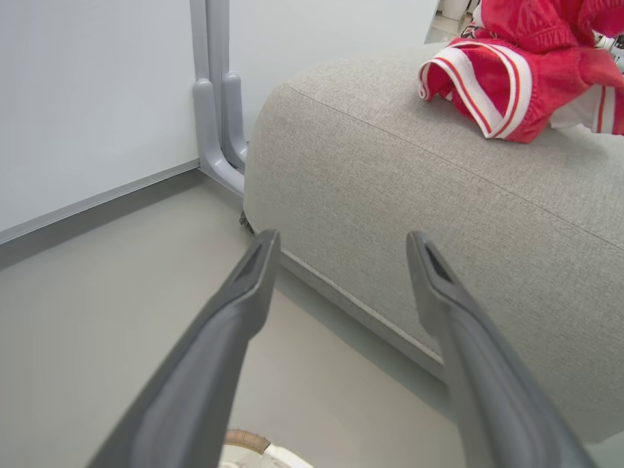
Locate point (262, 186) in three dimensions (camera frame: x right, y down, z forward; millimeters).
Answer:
(-66, -65, 430)

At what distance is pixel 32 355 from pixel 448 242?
527 mm

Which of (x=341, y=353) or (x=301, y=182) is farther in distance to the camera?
(x=341, y=353)

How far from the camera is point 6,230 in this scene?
0.46 metres

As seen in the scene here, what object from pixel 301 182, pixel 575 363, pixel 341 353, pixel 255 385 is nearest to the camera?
pixel 575 363

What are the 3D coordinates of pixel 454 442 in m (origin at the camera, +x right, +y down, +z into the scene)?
(0.191, 0.280, 0.413)

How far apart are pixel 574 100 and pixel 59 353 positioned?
664 mm

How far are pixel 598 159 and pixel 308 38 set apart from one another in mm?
651

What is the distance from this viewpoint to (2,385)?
38.7cm

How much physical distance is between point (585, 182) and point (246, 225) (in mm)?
522

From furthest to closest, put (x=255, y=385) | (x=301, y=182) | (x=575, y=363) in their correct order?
1. (x=255, y=385)
2. (x=301, y=182)
3. (x=575, y=363)

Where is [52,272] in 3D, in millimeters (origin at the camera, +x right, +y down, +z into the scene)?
(-404, 60, 508)

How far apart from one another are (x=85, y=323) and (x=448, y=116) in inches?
21.38

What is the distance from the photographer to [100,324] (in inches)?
18.19

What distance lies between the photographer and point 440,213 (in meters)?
0.29

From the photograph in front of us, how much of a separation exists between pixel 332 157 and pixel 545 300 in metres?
0.24

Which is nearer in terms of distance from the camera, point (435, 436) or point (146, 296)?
point (435, 436)

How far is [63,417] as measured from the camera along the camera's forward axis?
374 mm

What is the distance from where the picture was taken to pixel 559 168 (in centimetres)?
27.6

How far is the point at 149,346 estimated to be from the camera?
0.45 meters

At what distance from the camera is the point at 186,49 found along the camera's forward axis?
0.52m

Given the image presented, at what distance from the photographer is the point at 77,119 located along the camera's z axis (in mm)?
457
